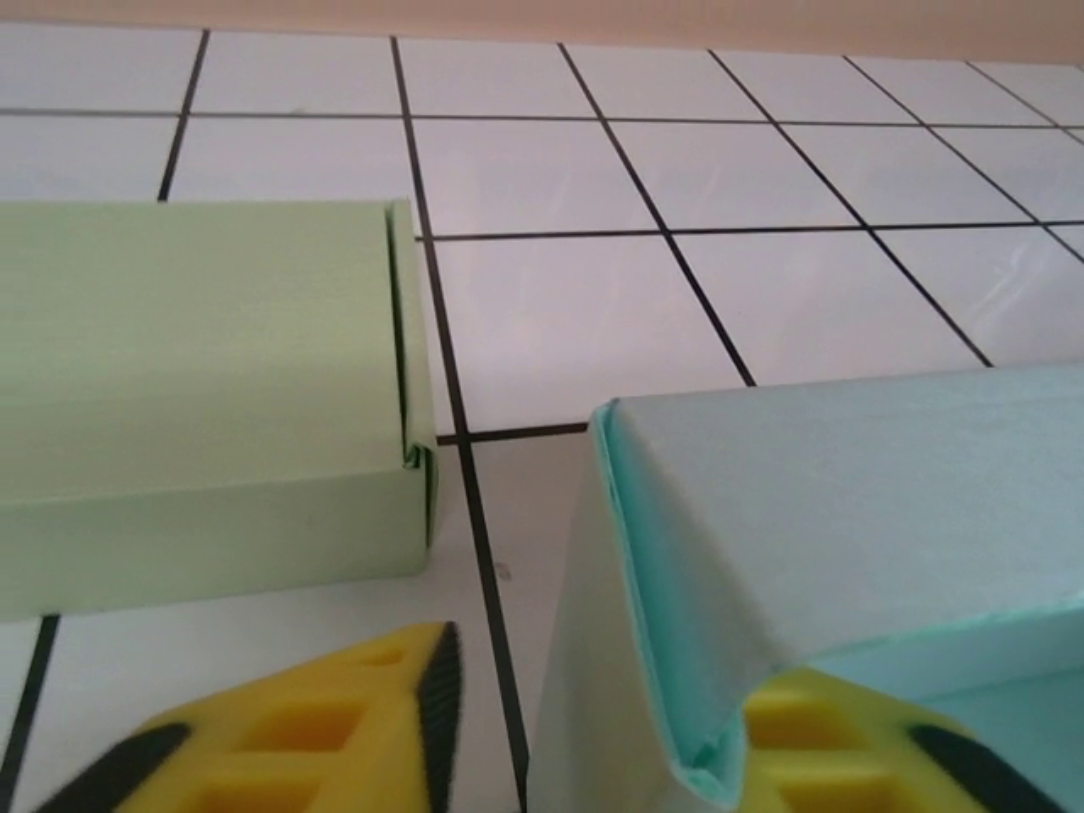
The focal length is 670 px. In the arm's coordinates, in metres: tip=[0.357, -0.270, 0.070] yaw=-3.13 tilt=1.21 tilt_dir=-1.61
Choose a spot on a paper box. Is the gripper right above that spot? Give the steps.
Paper box: at (215, 407)
Where the gripper would land: (504, 777)
Gap right in the picture ≈ -0.069 m
Gap up in the picture ≈ 0.060 m
Picture right, in the arm's axes = (cos(yaw), sin(yaw)) = (cos(-3.13), sin(-3.13)) = (-1.000, -0.012)
Picture up, in the arm's axes = (-sin(yaw), cos(yaw)) = (0.012, -1.000)
Move = gap right × picture right + gap up × picture up = -0.069 × (-1.000, -0.012) + 0.060 × (0.012, -1.000) = (0.070, -0.059) m
Goal = tip + move = (0.357, -0.270) + (0.070, -0.059) = (0.427, -0.329) m
Length of the move = √(0.070² + (-0.059)²) = 0.092 m
Lined up (within 0.02 m)? 0.092 ≥ 0.02, so no
